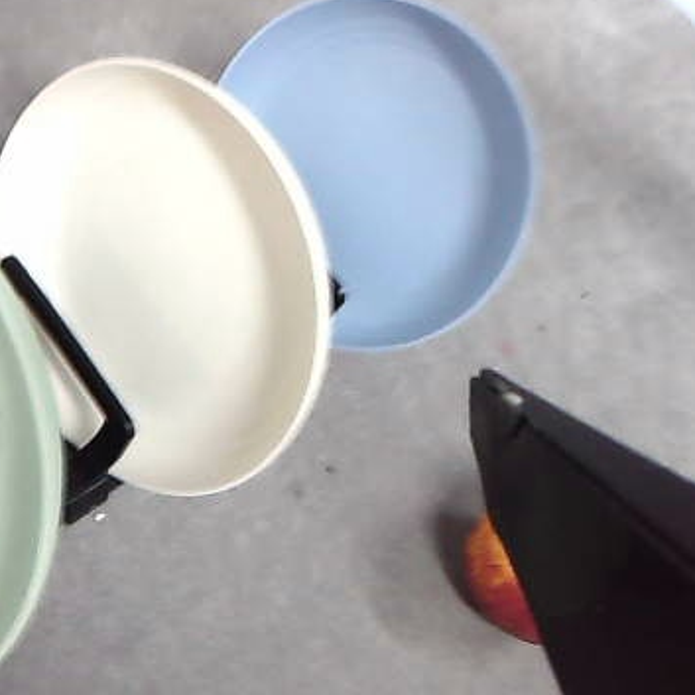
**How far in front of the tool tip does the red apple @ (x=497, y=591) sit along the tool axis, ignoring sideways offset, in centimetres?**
24.6 centimetres

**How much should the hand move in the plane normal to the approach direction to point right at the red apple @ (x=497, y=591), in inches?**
right by 5.3 inches; down by 10.3 inches

